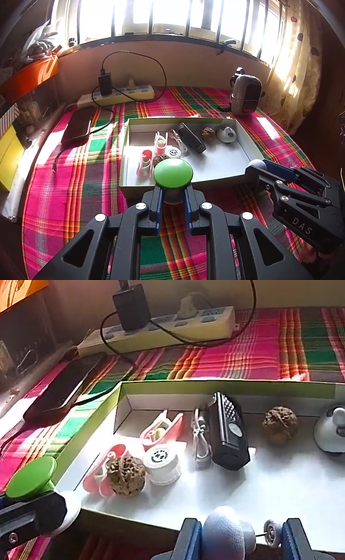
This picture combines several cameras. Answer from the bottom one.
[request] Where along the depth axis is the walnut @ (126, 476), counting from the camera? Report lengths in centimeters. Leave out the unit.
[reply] 22.0
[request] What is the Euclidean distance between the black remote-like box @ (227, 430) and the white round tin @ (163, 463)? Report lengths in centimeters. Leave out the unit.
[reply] 5.3
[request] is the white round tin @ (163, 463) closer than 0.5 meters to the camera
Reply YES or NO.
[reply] YES
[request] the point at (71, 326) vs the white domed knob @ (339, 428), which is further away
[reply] point at (71, 326)
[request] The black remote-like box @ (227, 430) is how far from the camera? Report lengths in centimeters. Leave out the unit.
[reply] 22.8
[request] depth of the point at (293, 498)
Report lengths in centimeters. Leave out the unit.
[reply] 19.5
